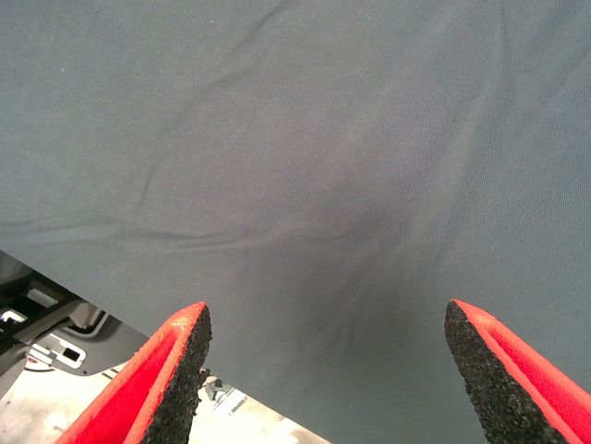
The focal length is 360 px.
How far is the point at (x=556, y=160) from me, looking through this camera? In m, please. 0.217 m
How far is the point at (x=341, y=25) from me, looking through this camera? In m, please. 0.196 m
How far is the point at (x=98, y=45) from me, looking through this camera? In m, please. 0.196 m
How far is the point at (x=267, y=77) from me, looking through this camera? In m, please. 0.203 m
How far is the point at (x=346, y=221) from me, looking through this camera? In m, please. 0.226 m
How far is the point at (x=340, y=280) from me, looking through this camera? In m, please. 0.236 m
